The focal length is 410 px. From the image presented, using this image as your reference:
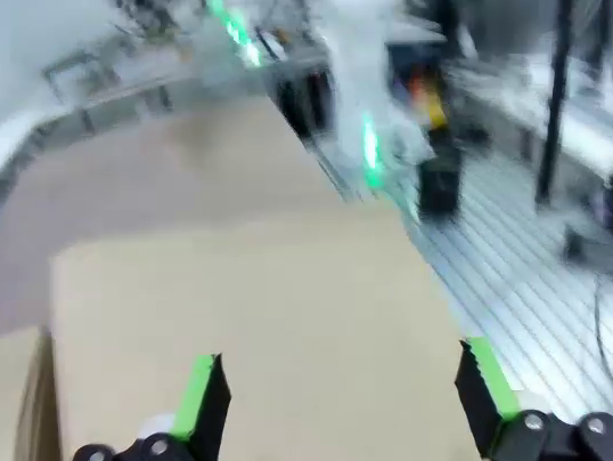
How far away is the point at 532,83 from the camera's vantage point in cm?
93.7

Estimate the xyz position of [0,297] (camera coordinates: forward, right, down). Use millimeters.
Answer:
(446, -415, 84)

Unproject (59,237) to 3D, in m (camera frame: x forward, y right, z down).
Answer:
(0.542, -0.368, 0.007)

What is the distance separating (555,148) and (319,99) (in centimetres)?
170.5

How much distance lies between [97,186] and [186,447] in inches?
26.58

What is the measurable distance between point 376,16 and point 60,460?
2.502 ft

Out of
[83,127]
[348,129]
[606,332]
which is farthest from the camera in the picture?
[83,127]

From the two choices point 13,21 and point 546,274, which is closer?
point 546,274

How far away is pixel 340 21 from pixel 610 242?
614 mm

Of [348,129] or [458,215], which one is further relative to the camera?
[348,129]

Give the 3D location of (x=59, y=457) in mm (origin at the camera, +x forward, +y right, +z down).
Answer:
(228, -180, 159)

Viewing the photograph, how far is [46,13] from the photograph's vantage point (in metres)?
2.325

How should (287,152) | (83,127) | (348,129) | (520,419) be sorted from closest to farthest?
(520,419) < (287,152) < (348,129) < (83,127)

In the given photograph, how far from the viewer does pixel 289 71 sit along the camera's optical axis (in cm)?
158.0

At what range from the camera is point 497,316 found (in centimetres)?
52.9

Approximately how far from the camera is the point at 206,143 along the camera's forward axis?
73.9 centimetres

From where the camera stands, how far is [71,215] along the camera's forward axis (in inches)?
23.32

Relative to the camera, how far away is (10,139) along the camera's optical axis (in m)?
1.100

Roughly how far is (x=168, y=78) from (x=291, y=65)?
1.629 feet

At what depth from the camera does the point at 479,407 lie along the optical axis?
0.355 ft

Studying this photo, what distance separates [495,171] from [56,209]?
86.5 cm

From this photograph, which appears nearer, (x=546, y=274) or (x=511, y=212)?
(x=546, y=274)

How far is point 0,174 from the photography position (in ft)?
3.038
